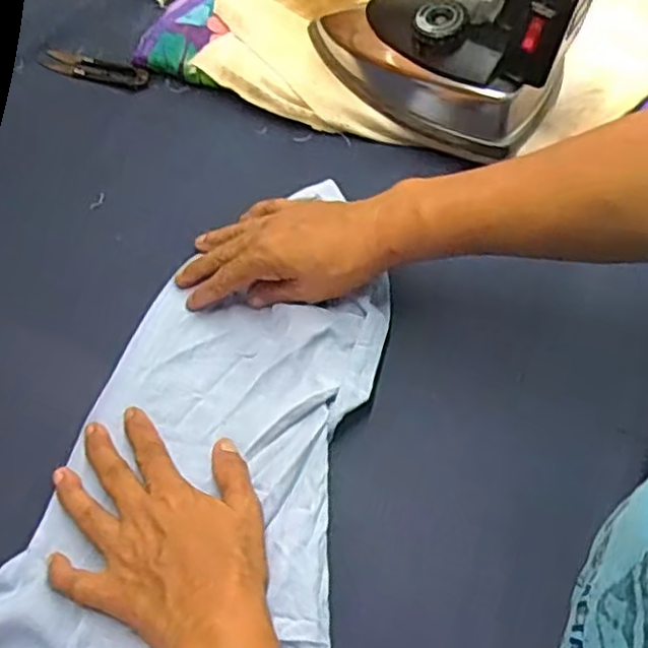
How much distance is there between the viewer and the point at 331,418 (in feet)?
1.344

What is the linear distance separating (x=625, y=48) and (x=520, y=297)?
216 millimetres

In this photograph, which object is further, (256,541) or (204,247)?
(204,247)

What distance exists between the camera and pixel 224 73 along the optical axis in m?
0.544

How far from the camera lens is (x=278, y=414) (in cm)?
41.7

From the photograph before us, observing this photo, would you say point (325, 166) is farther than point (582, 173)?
Yes

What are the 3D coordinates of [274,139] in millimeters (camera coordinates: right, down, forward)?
(-38, -144, 536)

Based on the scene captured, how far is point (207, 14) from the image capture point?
0.583 metres

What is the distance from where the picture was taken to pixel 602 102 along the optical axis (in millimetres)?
495

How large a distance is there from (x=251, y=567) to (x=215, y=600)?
1.02 inches

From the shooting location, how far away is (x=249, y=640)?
317 mm

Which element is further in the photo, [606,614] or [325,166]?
[325,166]

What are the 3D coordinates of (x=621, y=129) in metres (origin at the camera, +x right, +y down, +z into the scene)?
(0.141, -0.092, 0.327)

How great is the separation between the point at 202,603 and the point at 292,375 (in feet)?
0.476

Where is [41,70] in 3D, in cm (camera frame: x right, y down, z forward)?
(-24.3, -21.7, 59.1)

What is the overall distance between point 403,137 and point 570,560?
31.1cm

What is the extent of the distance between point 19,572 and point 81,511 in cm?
4.6

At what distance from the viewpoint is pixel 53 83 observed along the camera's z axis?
1.906ft

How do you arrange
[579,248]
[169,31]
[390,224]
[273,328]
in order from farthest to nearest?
[169,31] → [273,328] → [390,224] → [579,248]

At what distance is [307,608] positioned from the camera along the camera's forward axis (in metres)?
0.367

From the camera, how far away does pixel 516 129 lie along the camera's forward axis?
0.473m

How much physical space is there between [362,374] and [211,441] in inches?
4.00

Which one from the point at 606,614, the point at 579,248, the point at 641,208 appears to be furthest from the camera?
the point at 579,248
